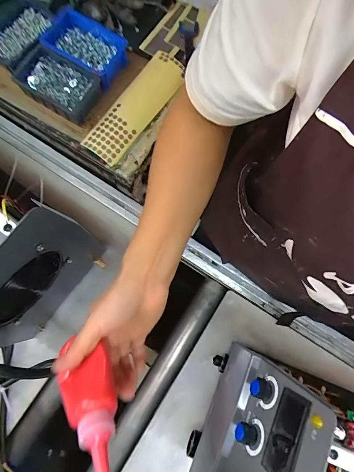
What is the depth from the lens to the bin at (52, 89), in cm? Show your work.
Opposite edges: (20, 62), (95, 104)
Real span across the line of sight ~ 16.9 cm
Apparent span = sqrt((95 - 20)**2 + (104 - 62)**2) = 86 px
Focal length ~ 300 px
Depth = focal length * real span / apparent span = 300 * 16.9 / 86 = 59.0 cm
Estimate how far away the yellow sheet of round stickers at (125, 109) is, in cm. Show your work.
Opposite edges: (176, 59), (96, 156)
Real span across the line of sight ~ 25.4 cm
Apparent span = sqrt((176 - 96)**2 + (156 - 59)**2) = 126 px
Depth = focal length * real span / apparent span = 300 * 25.4 / 126 = 60.5 cm
